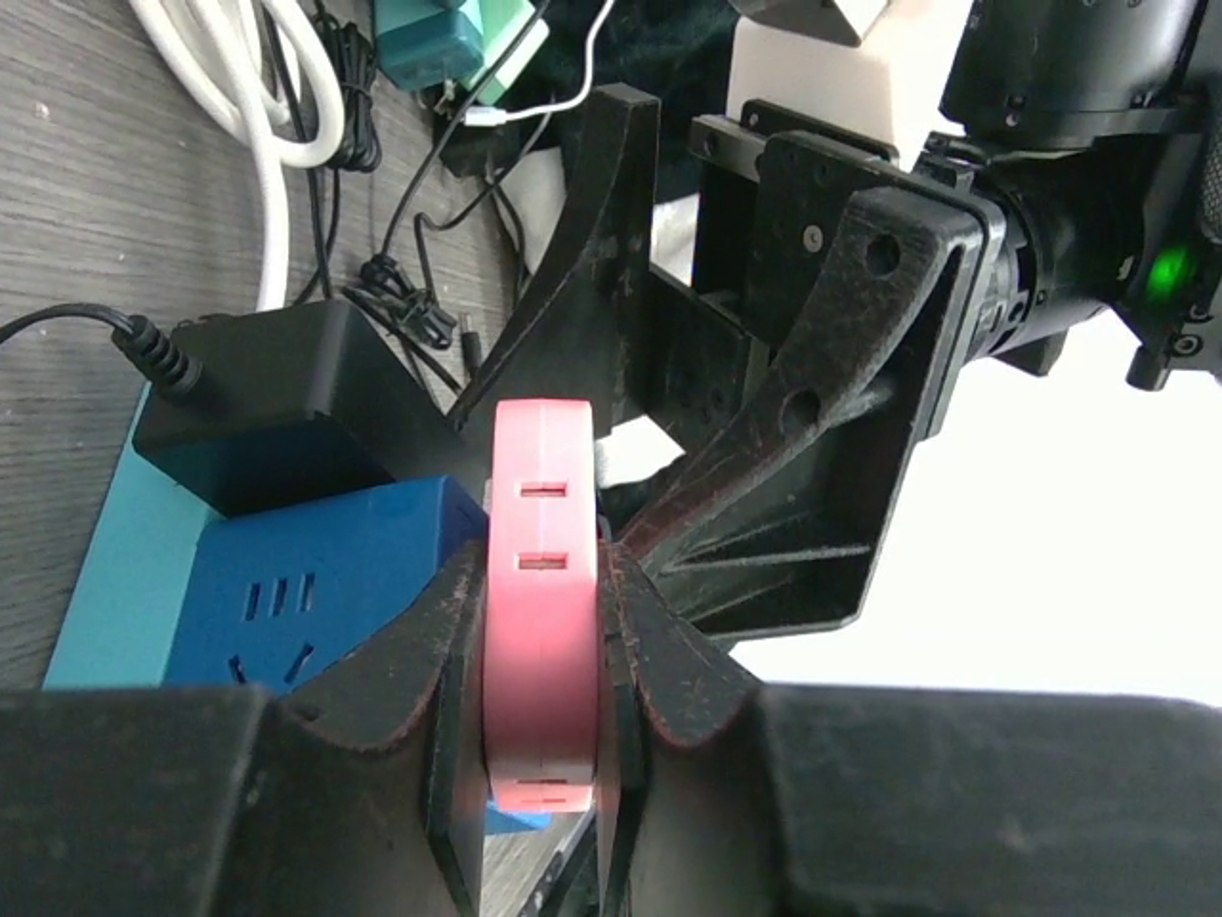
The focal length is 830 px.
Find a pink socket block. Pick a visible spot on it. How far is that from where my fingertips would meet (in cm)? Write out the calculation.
Where the fingertips would meet: at (537, 562), depth ≈ 14.9 cm
Pink socket block: at (543, 640), depth ≈ 11.5 cm
Forward = object depth − fingertip depth = 11.5 − 14.9 = -3.4 cm
Right of the fingertips ≈ 0.1 cm
Down from the fingertips ≈ 0.7 cm
Distance = √(forward² + right² + down²) = √((-3.4)² + 0.1² + 0.7²) = 3.5 cm
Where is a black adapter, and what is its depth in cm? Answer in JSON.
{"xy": [306, 421], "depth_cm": 15.6}
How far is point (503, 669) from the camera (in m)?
0.12
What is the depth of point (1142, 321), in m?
0.23
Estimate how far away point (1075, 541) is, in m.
0.68
